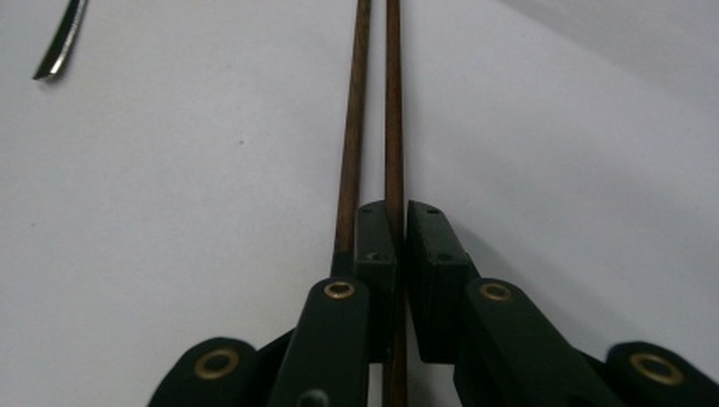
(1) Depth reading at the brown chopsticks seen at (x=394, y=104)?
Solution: 12.9 centimeters
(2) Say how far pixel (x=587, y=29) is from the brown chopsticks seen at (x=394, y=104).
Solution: 7.7 centimeters
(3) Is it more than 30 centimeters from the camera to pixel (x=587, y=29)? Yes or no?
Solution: no
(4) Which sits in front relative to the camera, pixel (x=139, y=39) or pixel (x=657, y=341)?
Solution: pixel (x=657, y=341)
